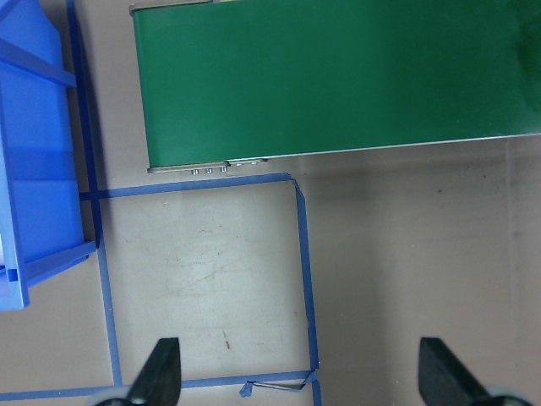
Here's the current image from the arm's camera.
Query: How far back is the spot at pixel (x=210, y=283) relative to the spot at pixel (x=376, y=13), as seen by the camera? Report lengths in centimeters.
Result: about 9.2 cm
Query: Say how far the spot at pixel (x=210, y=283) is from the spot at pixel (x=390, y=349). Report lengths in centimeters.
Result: about 22.8 cm
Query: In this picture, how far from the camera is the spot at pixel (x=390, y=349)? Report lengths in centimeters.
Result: about 46.6 cm
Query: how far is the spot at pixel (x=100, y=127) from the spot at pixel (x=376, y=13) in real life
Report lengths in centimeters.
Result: about 32.2 cm
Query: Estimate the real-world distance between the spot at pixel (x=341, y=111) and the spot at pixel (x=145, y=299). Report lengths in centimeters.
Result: about 31.0 cm
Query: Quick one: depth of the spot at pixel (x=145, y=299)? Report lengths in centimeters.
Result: about 46.6 cm
